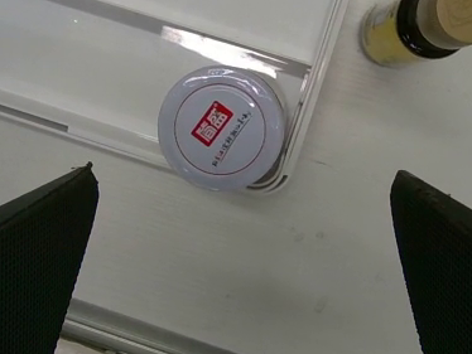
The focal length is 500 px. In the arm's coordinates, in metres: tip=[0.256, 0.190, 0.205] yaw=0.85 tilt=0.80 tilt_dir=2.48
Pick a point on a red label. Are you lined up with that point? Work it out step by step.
Red label: at (213, 121)
Going straight down, the gripper lands at: (261, 144)
Offset right in the picture ≈ -0.023 m
Offset up in the picture ≈ 0.011 m
Picture right, in the arm's axes = (cos(yaw), sin(yaw)) = (cos(0.85), sin(0.85)) = (0.660, 0.751)
Picture up, in the arm's axes = (-sin(yaw), cos(yaw)) = (-0.751, 0.660)
Move = offset right × picture right + offset up × picture up = -0.023 × (0.660, 0.751) + 0.011 × (-0.751, 0.660) = (-0.023, -0.010) m
Target = tip + move = (0.256, 0.190) + (-0.023, -0.010) = (0.233, 0.180) m
Distance to move = √((-0.023)² + (-0.010)²) = 0.025 m
Lined up (within 0.02 m)? 0.025 ≥ 0.02, so no
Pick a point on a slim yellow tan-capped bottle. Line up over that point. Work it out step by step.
Slim yellow tan-capped bottle: at (454, 11)
Going straight down, the gripper lands at: (261, 144)
Offset right in the picture ≈ 0.074 m
Offset up in the picture ≈ 0.056 m
Picture right, in the arm's axes = (cos(yaw), sin(yaw)) = (cos(0.85), sin(0.85)) = (0.660, 0.751)
Picture up, in the arm's axes = (-sin(yaw), cos(yaw)) = (-0.751, 0.660)
Move = offset right × picture right + offset up × picture up = 0.074 × (0.660, 0.751) + 0.056 × (-0.751, 0.660) = (0.007, 0.093) m
Target = tip + move = (0.256, 0.190) + (0.007, 0.093) = (0.263, 0.283) m
Distance to move = √(0.007² + 0.093²) = 0.093 m
Lined up to begin with (within 0.02 m)? 0.093 ≥ 0.02, so no
